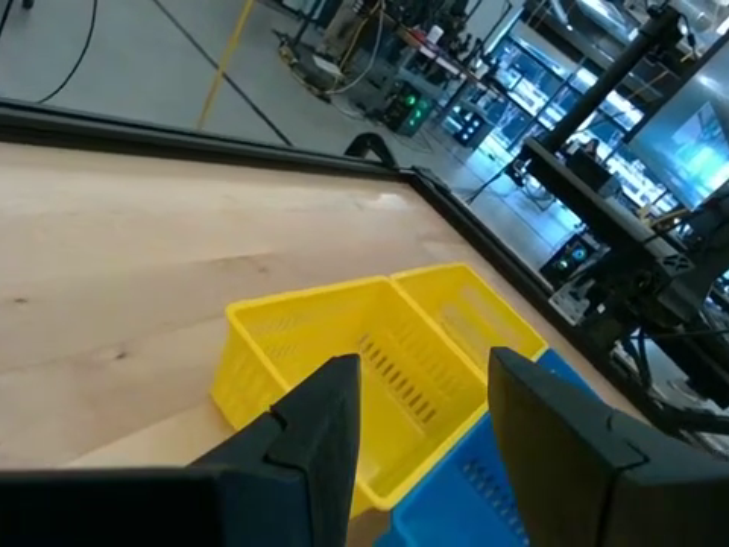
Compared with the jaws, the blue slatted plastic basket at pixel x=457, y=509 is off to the right.
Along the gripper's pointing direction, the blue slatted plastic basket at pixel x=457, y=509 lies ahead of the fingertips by 14 cm.
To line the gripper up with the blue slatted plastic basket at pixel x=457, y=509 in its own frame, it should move 4 cm to the right and 18 cm down.
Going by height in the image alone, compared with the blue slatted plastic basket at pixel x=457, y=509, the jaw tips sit higher.
